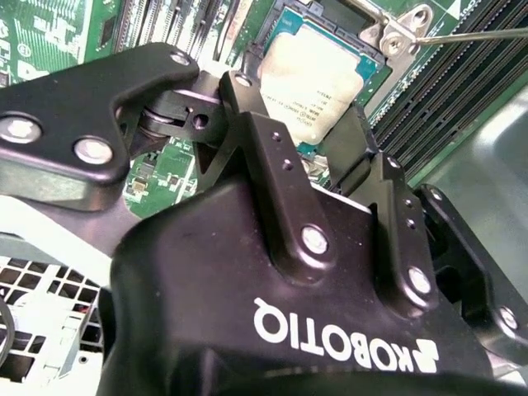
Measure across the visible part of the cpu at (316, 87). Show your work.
Real size ≈ 4.4 cm
Edge pixels: (266, 48), (345, 111)
Size in the image = √((345 − 266)² + (111 − 48)²) = 101 px
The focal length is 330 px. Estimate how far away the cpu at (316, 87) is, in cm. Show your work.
Depth = focal length × real size ÷ size in the image = 330 × 4.4 ÷ 101 = 14.4 cm
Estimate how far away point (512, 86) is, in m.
0.15
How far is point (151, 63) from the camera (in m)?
0.09
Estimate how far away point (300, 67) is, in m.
0.13
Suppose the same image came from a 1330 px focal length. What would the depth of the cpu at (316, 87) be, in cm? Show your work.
Depth = focal length × real size ÷ size in the image = 1330 × 4.4 ÷ 101 = 57.9 cm
